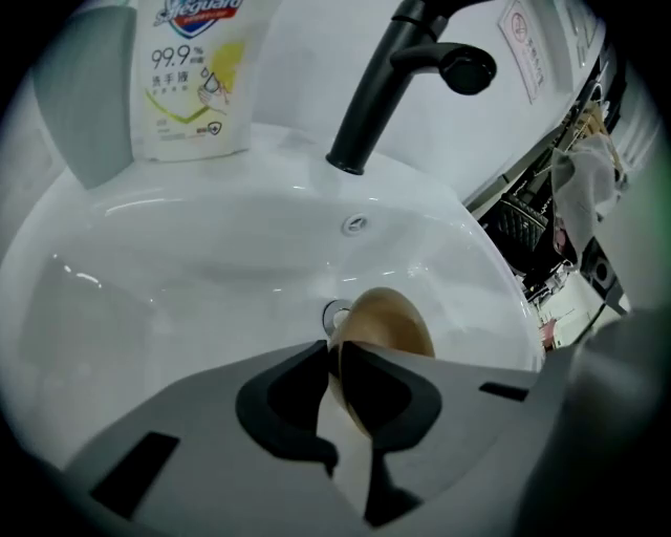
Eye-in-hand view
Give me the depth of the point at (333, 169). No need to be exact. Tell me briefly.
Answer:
The point at (333, 169) sits about 152 millimetres away.
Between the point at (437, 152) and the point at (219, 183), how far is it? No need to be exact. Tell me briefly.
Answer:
I'd say 369 millimetres.
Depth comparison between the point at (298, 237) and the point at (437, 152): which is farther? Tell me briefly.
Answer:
Looks like the point at (437, 152).
